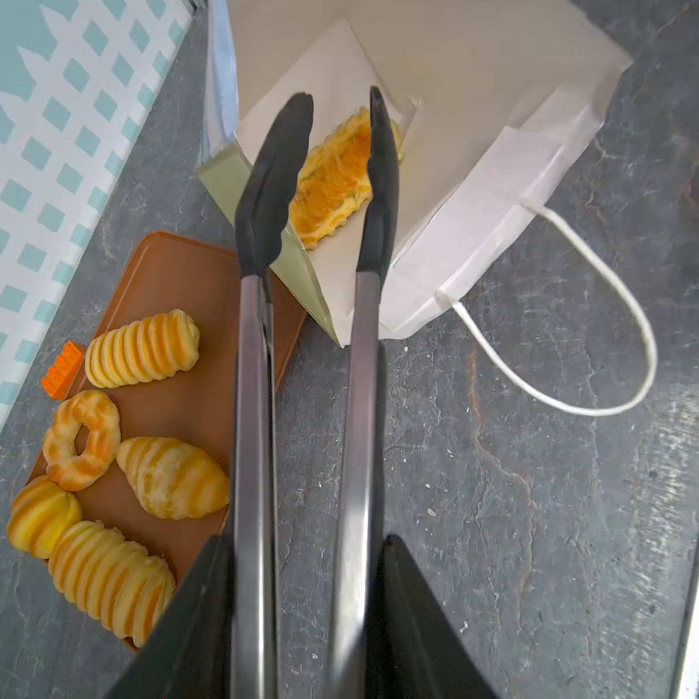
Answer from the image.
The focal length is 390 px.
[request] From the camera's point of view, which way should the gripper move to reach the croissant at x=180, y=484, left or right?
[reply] left
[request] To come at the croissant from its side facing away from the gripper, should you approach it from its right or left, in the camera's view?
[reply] left
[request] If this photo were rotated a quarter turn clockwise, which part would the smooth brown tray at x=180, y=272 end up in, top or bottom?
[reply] top
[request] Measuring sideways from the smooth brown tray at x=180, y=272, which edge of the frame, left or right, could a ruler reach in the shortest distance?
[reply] left
